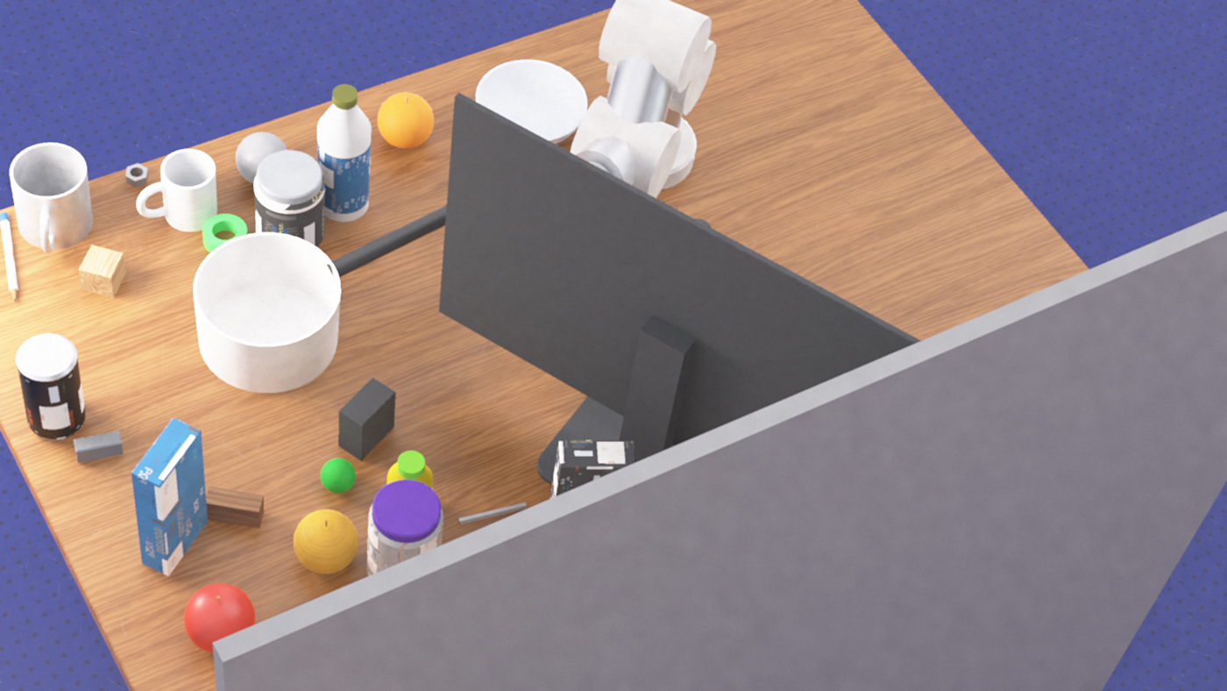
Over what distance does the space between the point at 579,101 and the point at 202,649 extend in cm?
93.1

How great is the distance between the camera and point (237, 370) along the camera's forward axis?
254.5 cm

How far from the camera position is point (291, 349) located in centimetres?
251.6

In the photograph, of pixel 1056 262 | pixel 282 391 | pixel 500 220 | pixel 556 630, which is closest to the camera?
pixel 556 630

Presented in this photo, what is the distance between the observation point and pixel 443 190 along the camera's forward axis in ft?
9.173

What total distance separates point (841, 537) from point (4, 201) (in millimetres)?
1827

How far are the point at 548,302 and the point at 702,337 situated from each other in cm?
20.6

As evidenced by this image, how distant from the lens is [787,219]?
9.285 ft

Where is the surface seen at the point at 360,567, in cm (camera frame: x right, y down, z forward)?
(-28.4, 24.9, 244.4)

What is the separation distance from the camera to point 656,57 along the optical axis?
8.538 feet

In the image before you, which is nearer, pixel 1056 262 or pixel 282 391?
pixel 282 391

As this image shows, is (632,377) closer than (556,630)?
No

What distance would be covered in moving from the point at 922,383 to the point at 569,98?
3.213 ft

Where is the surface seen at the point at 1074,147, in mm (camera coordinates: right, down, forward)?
(816, -350, 3861)

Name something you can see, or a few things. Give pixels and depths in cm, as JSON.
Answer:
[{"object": "block", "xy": [98, 446], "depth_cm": 247.5}, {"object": "bottle", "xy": [344, 156], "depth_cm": 265.0}]

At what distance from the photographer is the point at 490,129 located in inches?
90.17

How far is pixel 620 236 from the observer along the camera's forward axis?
7.516ft

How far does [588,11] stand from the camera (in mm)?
3936
